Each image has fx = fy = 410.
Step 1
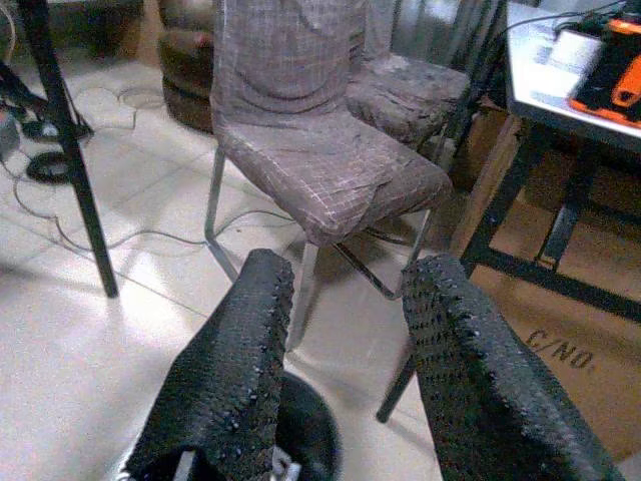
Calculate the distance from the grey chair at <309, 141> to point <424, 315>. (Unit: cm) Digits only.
81.1
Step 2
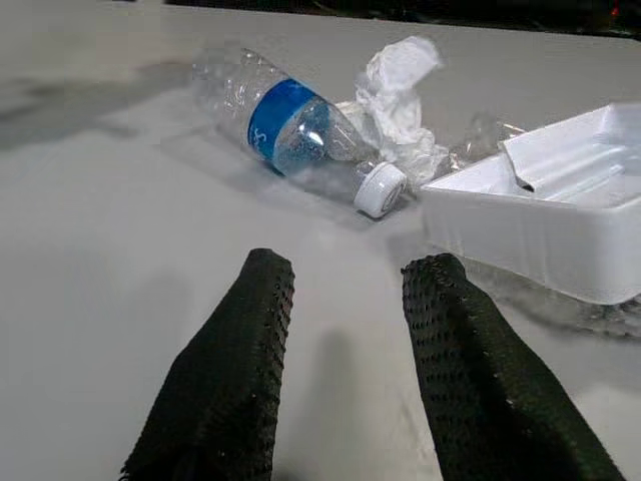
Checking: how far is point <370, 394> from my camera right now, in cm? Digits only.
14.0
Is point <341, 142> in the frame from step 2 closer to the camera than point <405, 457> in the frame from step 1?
yes
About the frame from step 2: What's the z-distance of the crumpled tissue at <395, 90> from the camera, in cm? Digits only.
22.3
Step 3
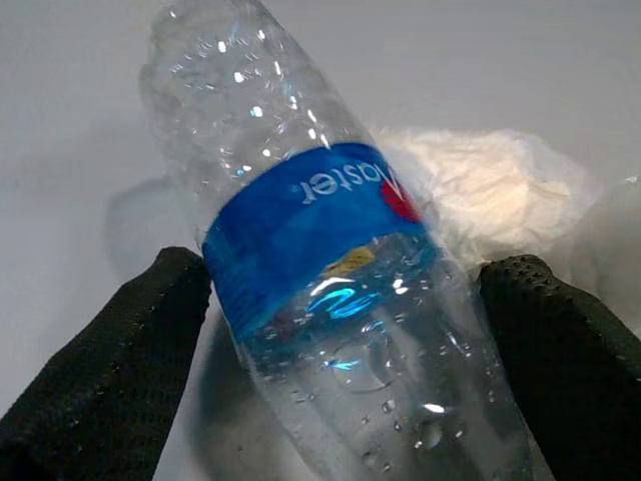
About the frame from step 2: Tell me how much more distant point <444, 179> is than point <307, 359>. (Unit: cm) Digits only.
5.3
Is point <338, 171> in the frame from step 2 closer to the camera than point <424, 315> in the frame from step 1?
no
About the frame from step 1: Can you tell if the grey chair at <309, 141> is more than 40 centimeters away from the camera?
yes
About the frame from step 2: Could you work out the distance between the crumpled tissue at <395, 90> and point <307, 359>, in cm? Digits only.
15.4
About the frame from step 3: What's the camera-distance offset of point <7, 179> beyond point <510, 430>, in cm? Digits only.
6.4
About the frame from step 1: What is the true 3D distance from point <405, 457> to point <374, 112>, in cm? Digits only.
81.7
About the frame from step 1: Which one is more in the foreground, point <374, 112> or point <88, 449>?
point <88, 449>
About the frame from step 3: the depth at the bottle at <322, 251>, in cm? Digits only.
7.6
